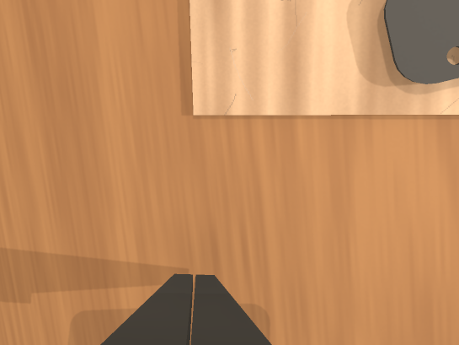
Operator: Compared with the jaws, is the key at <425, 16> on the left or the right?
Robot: right
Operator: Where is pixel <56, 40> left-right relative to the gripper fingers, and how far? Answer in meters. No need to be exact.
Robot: 0.04m left
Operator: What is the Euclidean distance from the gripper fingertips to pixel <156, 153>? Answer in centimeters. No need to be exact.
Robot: approx. 4cm
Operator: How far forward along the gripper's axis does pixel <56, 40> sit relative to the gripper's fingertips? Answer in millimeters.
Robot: approx. 12mm
